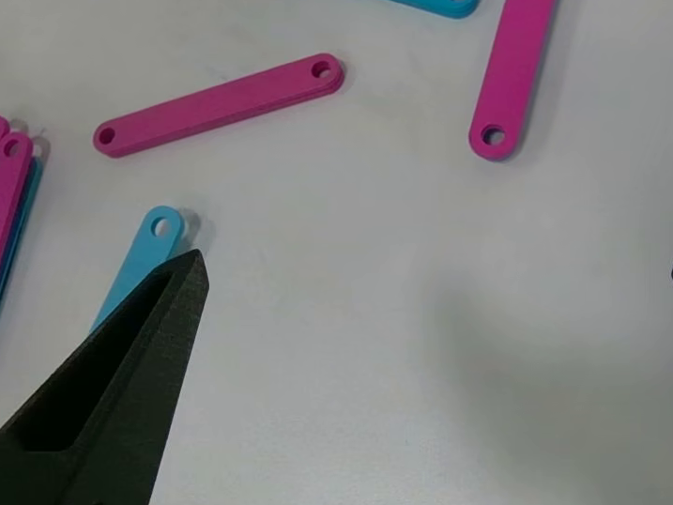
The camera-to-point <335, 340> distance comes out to 25.1 centimeters.
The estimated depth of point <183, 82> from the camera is 31.8 centimeters.
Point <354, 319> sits 25.1 centimeters from the camera.
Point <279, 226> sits 27.6 centimeters from the camera.
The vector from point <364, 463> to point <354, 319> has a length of 5.7 centimeters.
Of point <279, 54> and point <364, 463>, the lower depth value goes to point <364, 463>.
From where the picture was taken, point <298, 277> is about 26.5 centimeters away.
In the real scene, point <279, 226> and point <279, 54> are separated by 8.9 centimeters, point to point.
